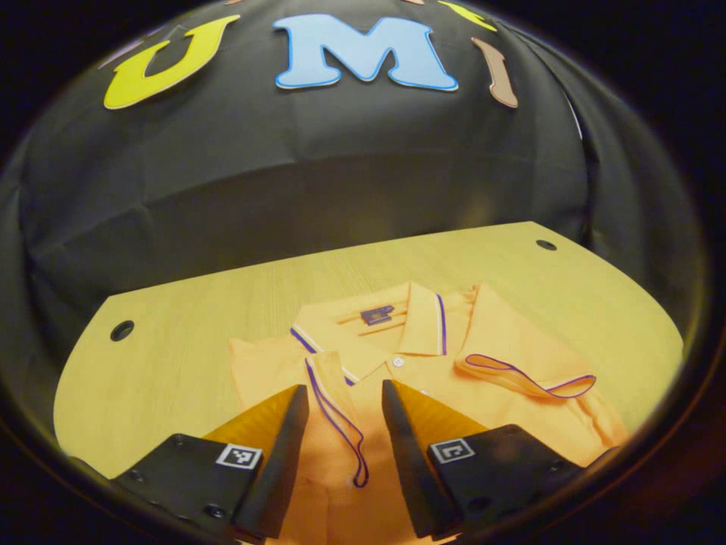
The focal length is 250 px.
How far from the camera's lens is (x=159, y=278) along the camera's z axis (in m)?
0.397

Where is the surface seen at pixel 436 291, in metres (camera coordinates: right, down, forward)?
(0.097, 0.028, 0.306)

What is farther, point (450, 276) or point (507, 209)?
point (507, 209)

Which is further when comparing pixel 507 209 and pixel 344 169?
pixel 507 209

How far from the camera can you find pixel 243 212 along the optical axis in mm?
394

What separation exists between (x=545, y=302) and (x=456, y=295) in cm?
14.2

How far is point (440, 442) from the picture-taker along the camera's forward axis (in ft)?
0.239

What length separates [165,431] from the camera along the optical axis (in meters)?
0.119

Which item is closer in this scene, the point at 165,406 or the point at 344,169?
the point at 165,406

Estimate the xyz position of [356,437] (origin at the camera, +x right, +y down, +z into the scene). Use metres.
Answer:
(-0.001, 0.141, 0.144)

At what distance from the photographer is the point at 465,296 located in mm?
267

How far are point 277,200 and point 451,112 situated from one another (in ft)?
1.368

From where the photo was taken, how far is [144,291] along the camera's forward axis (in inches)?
14.34

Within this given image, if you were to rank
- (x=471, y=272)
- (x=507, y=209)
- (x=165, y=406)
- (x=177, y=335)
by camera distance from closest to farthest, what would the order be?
(x=165, y=406) < (x=177, y=335) < (x=471, y=272) < (x=507, y=209)

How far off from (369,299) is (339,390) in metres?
0.130

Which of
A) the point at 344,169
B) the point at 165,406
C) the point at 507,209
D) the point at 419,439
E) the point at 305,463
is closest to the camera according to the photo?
the point at 419,439

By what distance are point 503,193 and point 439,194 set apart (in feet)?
0.655

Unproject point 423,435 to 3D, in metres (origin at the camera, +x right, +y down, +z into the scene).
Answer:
(0.029, 0.080, 0.081)

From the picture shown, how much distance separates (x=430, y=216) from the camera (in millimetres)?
495

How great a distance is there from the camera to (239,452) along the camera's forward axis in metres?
0.056

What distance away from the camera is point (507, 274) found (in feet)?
1.077

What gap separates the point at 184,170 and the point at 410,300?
45.3 cm

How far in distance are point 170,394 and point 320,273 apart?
287 millimetres
